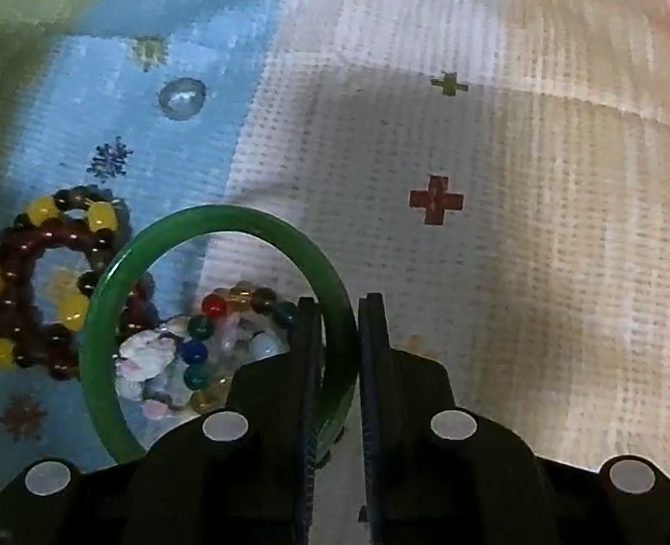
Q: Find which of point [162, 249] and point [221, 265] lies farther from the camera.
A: point [221, 265]
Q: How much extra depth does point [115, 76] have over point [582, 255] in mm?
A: 45 mm
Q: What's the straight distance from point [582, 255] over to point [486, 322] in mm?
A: 47 mm
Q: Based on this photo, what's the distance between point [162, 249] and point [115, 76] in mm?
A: 156 mm
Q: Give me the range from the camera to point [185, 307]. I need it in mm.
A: 211 mm
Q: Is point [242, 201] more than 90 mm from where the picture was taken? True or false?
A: true
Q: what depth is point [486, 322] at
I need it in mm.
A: 198 mm
